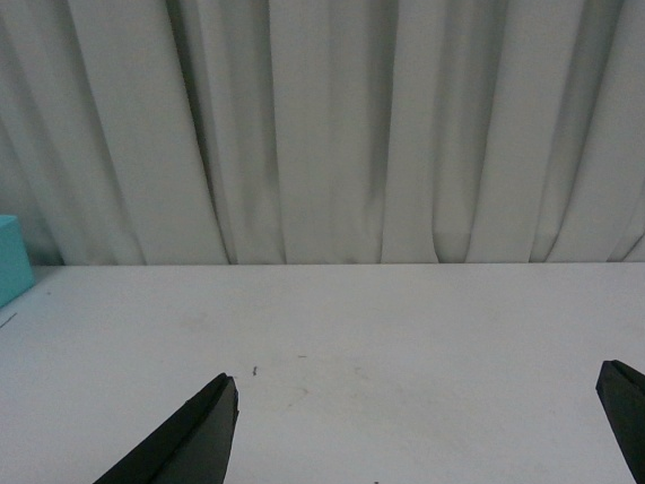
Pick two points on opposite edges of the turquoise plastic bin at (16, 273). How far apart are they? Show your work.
True size ~ 10.2 cm
Opposite edges: (16, 221), (16, 296)
Size in pixels = 296 - 221 = 75 px
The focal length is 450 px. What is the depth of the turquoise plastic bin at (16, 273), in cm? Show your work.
Distance from the camera = focal length * true size / size in pixels = 450 * 10.2 / 75 = 61.2 cm
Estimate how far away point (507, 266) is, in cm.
68.3
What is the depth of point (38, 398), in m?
0.450
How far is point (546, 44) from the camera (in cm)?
49.1
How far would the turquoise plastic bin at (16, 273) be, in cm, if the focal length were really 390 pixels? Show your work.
Distance from the camera = focal length * true size / size in pixels = 390 * 10.2 / 75 = 53.0 cm
